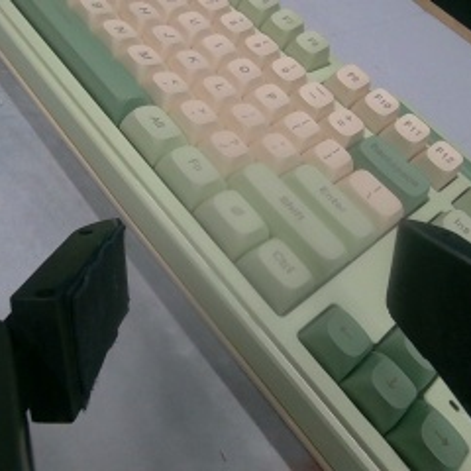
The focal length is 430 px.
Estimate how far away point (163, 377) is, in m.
0.136
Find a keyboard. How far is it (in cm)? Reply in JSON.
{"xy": [263, 161], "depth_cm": 16.7}
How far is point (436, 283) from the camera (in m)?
0.085
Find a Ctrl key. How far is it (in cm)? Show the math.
Position in the image: (279, 275)
Edges: (255, 248), (299, 298)
Span in the image = sqrt((299 - 255)^2 + (298 - 248)^2) = 67 px
Physical span ≈ 2.1 cm
Distance = focal length * physical span / span in the image = 430 * 2.1 / 67 = 13.5 cm
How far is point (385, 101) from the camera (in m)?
0.199
